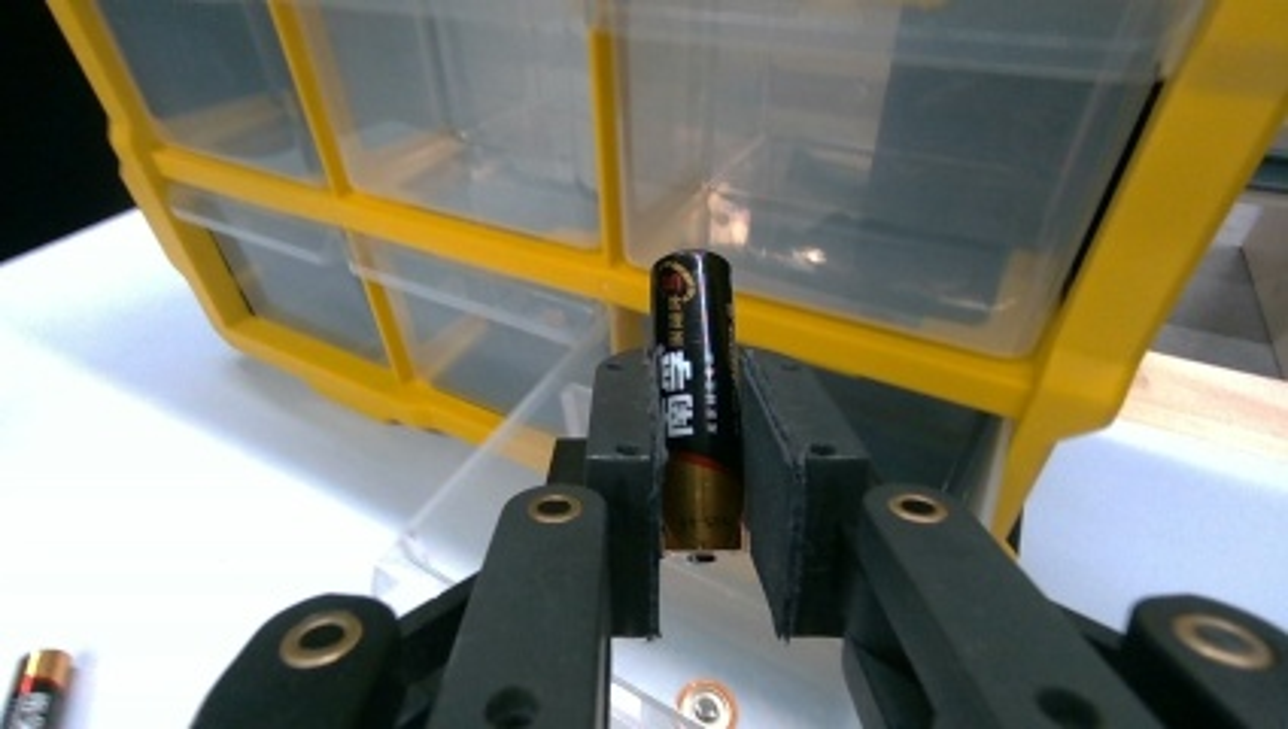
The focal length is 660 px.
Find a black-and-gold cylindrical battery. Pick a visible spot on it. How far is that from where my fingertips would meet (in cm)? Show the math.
Where the fingertips would meet: at (695, 402), depth: about 11.2 cm
Black-and-gold cylindrical battery: at (694, 347), depth: about 8.8 cm
Forward = object depth - fingertip depth = 8.8 - 11.2 = -2.4 cm
Right of the fingertips: about -0.2 cm
Down from the fingertips: about -0.9 cm
Distance = sqrt(forward^2 + right^2 + down^2) = sqrt((-2.4)^2 + (-0.2)^2 + (-0.9)^2) = 2.6 cm
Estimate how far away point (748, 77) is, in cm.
15.4
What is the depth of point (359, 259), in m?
0.259
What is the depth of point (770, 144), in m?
0.161
